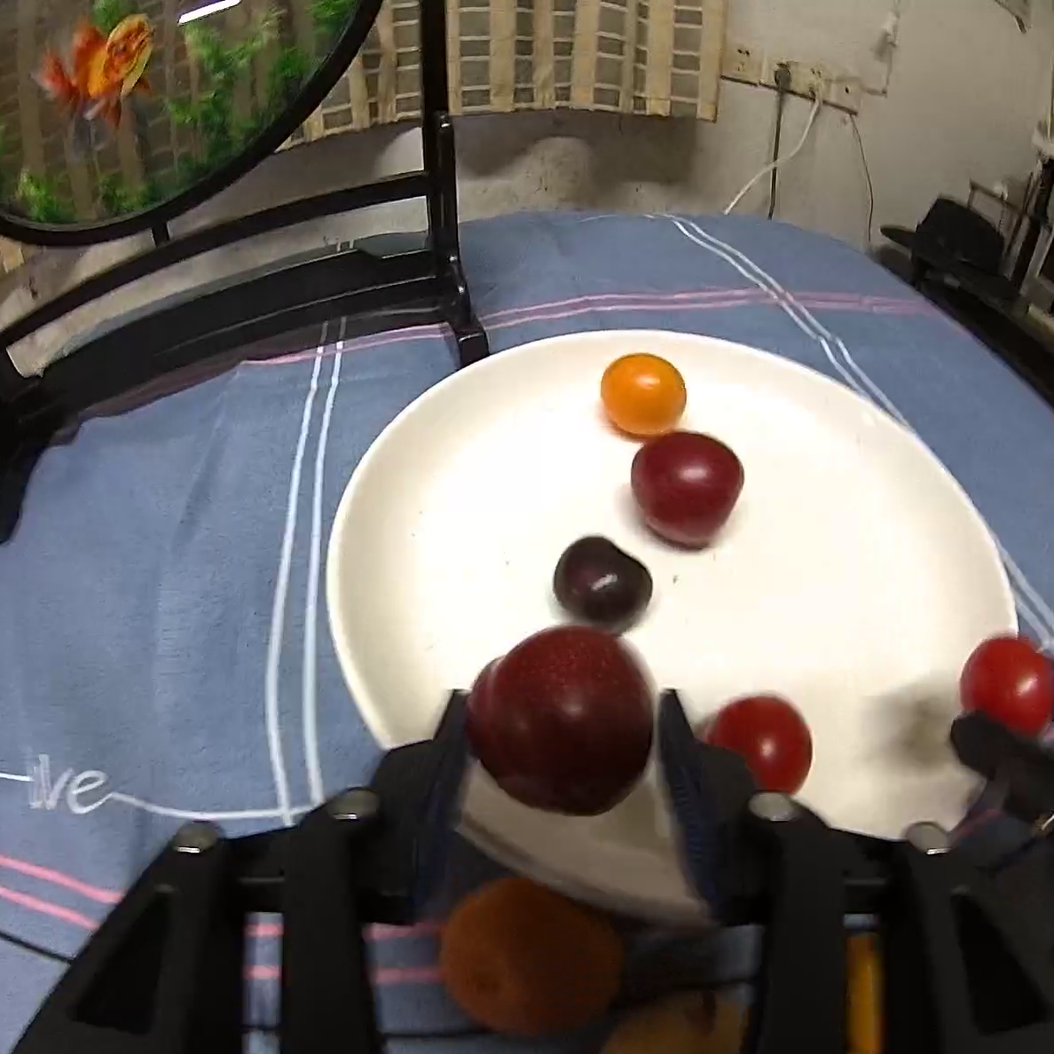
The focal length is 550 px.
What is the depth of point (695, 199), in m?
0.85
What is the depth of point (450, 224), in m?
0.27
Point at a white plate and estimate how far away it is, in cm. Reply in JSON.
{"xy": [849, 586], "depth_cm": 19.5}
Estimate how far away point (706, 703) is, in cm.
16.6
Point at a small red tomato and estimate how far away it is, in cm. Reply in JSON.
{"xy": [765, 730], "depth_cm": 13.1}
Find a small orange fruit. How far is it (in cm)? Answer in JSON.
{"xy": [641, 390], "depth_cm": 22.3}
